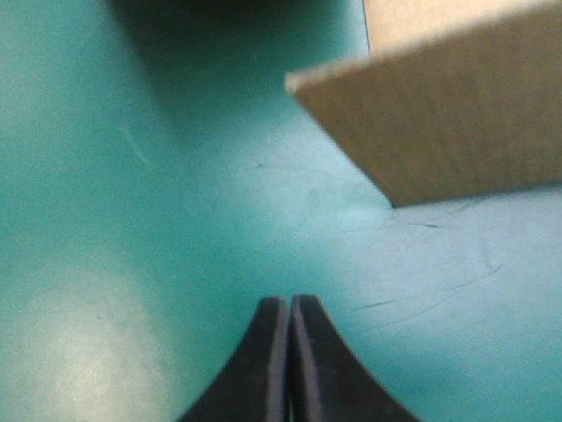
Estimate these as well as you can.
pixel (4, 66) z-depth	0.196 metres
pixel (141, 369) camera range	0.185 metres
measured depth of pixel (78, 156)	0.192 metres
